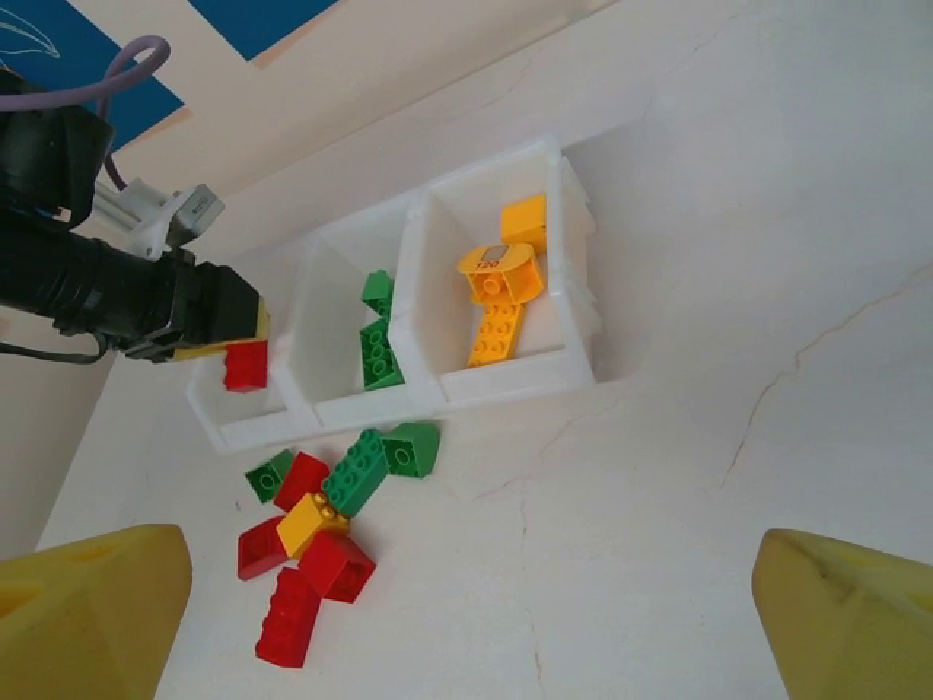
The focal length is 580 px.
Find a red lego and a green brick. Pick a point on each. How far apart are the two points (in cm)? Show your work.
Red lego: pixel (336, 565), depth ≈ 39.5 cm
Green brick: pixel (357, 474), depth ≈ 43.9 cm
Offset across the image ≈ 5.4 cm
Depth offset = 43.9 − 39.5 = 4.4 cm
Distance = √(offset across the image² + depth offset²) = √(5.4² + 4.4²) = 7.0 cm
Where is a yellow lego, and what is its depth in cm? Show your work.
Pixel: (312, 516)
Edge pixels: (280, 539), (333, 509)
Span in pixels = √((333 − 280)² + (539 − 509)²) = 61 px
Real span ≈ 4.7 cm
Depth = focal length × real span / span in pixels = 580 × 4.7 / 61 = 44.7 cm
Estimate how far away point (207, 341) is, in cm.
40.1
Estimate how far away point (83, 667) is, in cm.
7.1
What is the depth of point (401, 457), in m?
0.43
